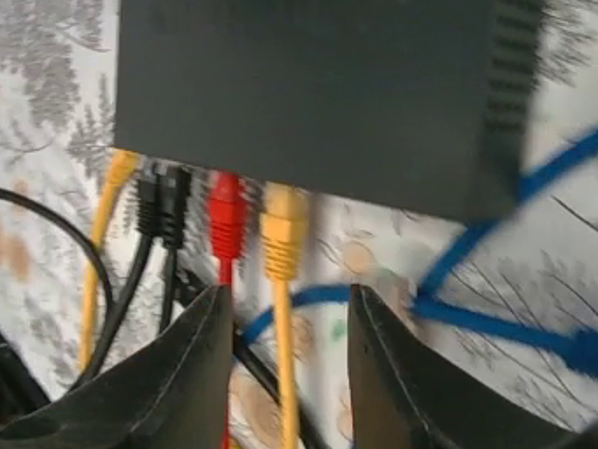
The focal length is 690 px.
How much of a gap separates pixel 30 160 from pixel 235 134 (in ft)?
0.66

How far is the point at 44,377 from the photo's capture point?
1.325ft

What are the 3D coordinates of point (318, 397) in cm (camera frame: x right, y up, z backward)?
(0.7, -6.3, -25.1)

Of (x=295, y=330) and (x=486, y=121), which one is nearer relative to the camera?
(x=486, y=121)

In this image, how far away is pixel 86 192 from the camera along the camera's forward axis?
34.3 centimetres

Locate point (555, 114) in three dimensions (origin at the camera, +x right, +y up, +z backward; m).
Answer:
(0.067, 0.029, -0.179)

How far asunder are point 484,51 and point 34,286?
0.32 meters

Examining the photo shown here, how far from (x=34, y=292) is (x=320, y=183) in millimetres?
258

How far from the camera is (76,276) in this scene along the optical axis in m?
0.36

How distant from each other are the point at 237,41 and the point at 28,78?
198 millimetres

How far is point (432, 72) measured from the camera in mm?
173

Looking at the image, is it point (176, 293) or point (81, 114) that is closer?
point (176, 293)

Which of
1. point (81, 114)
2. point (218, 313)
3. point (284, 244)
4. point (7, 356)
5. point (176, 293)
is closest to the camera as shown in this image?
point (218, 313)

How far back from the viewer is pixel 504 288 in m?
0.20

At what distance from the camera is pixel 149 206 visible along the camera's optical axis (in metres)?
0.27

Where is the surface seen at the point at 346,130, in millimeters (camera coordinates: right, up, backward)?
(13, 27, -195)

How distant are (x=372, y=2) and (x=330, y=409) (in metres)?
0.14

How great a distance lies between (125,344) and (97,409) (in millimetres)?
264

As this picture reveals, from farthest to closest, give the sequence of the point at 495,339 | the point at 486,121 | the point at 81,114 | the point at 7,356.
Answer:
the point at 7,356, the point at 81,114, the point at 495,339, the point at 486,121

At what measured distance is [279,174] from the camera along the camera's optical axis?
21.5cm

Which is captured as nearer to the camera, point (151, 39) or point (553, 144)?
point (553, 144)

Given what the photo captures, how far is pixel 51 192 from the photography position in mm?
369

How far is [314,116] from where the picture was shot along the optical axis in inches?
7.97
